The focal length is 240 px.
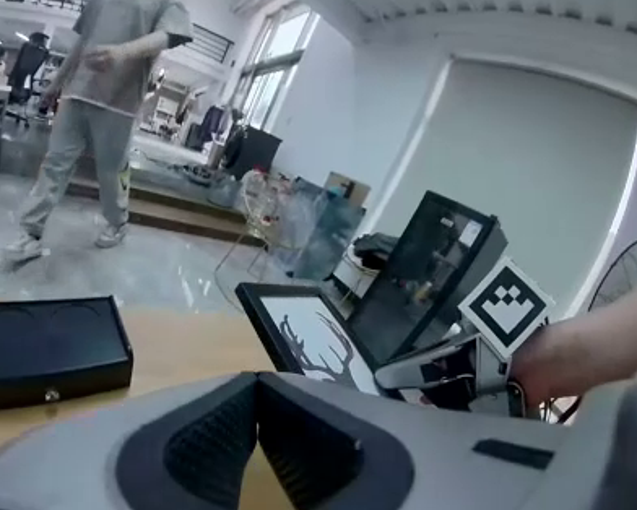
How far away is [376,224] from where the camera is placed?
2562 millimetres

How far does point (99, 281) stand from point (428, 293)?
164.3 cm

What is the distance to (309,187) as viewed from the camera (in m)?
2.17

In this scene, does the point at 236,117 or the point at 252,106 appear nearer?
the point at 236,117

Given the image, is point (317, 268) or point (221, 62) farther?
point (221, 62)

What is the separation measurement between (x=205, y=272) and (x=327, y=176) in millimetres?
1868

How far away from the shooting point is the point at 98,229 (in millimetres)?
1245

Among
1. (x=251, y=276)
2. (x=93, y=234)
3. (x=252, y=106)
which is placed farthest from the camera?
(x=252, y=106)

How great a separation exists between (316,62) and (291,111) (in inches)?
33.51

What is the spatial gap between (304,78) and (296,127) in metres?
0.89

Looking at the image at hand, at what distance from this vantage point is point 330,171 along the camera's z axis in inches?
110.91

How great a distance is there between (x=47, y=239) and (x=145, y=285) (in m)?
0.70

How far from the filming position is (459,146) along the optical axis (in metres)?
2.06

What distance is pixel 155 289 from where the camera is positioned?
113.2 centimetres

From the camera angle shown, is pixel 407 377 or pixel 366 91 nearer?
pixel 407 377

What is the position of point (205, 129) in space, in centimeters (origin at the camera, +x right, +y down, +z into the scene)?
(-291.2, -348.5, 572.0)

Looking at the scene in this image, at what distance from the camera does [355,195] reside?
2.51 meters

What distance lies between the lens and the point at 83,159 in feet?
4.78

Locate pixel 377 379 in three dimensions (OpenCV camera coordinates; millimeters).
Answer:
(76, 147, 284)

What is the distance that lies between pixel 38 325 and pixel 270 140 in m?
3.19

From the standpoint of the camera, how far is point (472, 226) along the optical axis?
1085 millimetres

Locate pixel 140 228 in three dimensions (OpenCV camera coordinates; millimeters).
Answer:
(-1372, -215, 1579)

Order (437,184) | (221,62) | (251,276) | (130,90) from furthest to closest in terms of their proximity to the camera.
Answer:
(221,62), (437,184), (251,276), (130,90)
